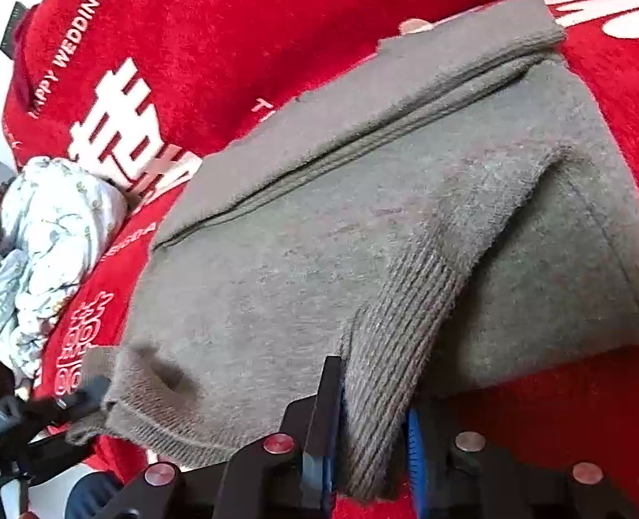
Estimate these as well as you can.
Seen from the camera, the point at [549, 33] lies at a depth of 15.3 cm.
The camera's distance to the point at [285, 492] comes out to 7.0 cm.
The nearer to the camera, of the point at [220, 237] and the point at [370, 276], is the point at [370, 276].
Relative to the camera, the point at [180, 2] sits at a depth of 46.2 cm.
